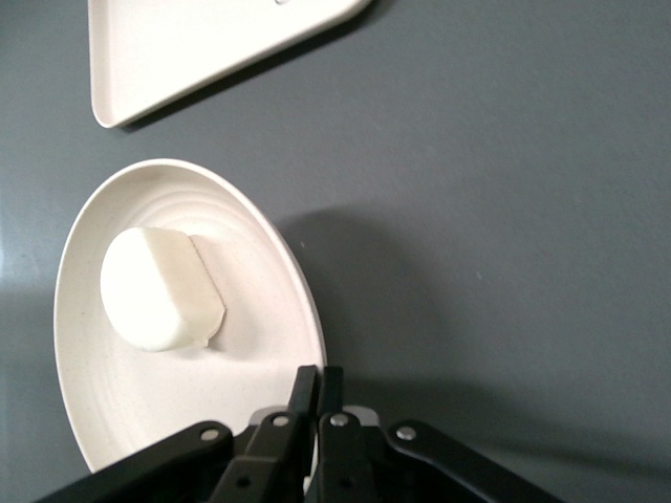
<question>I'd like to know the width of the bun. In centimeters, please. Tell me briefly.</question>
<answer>Roughly 5 centimeters.</answer>
